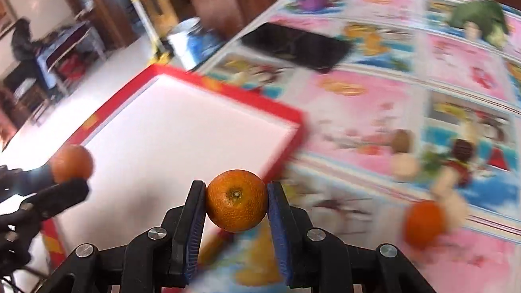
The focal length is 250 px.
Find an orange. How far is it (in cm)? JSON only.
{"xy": [236, 195], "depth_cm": 10.6}
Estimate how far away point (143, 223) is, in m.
0.20
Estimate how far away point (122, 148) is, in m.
0.28
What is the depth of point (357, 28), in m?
0.34
